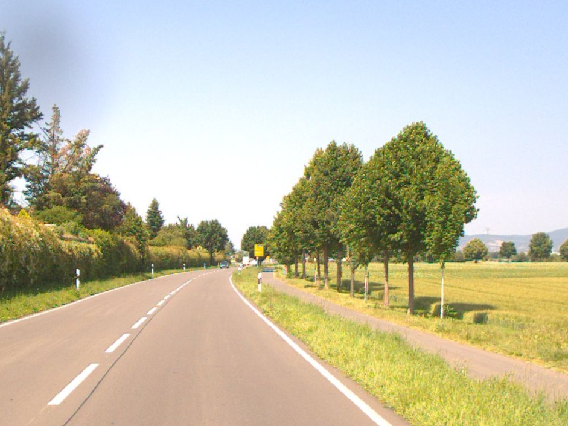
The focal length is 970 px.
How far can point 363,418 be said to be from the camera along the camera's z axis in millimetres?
9705

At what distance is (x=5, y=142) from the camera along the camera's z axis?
66.4m

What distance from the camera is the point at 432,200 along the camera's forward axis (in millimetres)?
41167

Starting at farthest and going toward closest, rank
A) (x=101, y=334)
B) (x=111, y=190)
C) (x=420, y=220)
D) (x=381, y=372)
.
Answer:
1. (x=111, y=190)
2. (x=420, y=220)
3. (x=101, y=334)
4. (x=381, y=372)

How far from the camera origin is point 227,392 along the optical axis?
1136 cm

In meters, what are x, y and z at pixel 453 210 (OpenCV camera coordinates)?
(6.88, -0.10, 40.29)

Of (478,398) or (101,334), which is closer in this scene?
(478,398)

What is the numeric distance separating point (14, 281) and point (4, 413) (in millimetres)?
29324

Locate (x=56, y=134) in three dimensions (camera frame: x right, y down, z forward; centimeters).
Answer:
(-1687, -556, 7159)

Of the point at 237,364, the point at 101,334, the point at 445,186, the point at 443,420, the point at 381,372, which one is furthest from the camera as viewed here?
the point at 445,186

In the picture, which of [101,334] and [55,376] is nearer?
[55,376]

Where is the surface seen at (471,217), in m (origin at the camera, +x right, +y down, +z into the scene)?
(8.77, 0.22, 46.40)

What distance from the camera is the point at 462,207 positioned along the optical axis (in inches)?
1771

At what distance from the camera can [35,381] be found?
479 inches

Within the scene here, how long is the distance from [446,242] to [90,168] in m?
35.4

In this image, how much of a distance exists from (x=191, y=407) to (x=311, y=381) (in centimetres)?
281

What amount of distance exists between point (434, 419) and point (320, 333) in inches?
368

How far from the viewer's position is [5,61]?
227 ft

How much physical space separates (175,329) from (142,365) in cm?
759

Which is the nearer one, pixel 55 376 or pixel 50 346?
pixel 55 376

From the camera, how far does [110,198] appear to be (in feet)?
248

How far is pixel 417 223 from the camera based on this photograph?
44.6 metres

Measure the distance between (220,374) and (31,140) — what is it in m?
57.9
